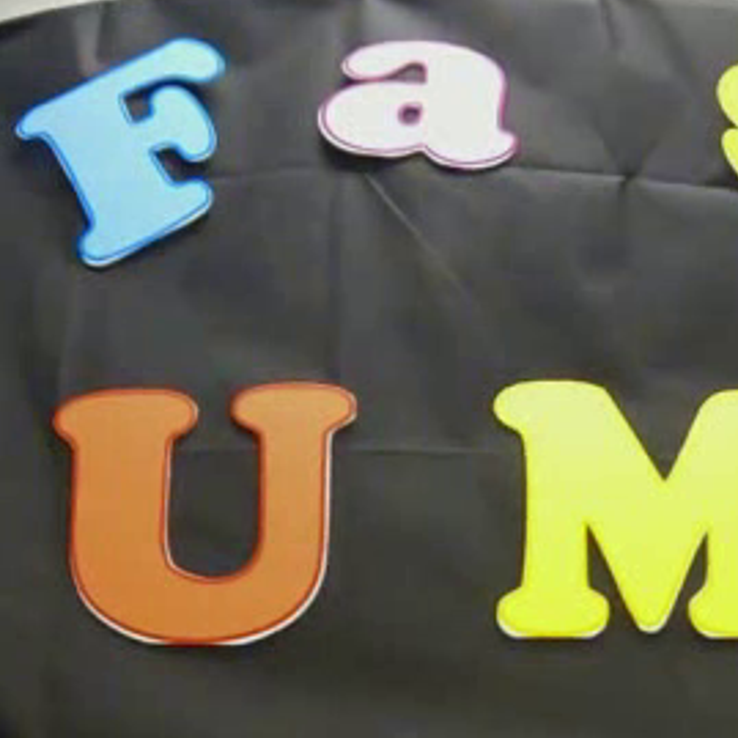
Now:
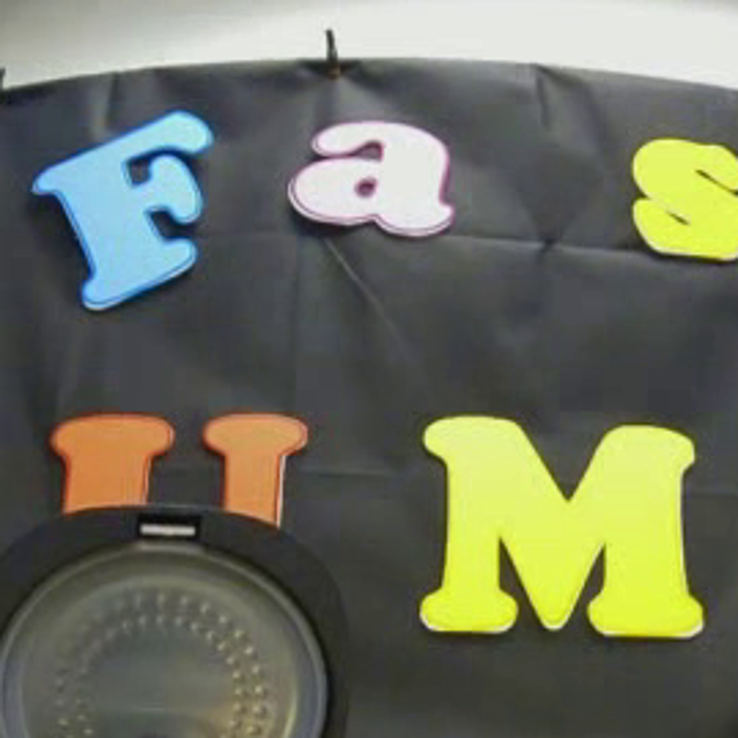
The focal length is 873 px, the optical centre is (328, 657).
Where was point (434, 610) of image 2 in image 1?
[514, 611]
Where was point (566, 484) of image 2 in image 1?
[662, 459]
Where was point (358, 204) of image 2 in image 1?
[401, 133]
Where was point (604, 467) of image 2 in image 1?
[705, 439]
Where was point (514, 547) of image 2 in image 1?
[603, 535]
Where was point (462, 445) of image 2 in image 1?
[539, 415]
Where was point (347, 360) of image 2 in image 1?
[399, 317]
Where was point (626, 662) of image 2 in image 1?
[733, 667]
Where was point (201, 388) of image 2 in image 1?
[227, 354]
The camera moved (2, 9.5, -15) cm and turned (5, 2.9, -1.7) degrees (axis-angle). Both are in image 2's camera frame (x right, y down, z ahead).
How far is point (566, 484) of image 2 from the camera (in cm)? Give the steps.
Same point in image 1: (662, 459)
Lens distortion: too large to triangulate
Depth ≈ 103.8 cm
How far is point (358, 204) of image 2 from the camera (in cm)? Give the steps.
Same point in image 1: (401, 133)
Lens distortion: too large to triangulate
Depth ≈ 107.5 cm
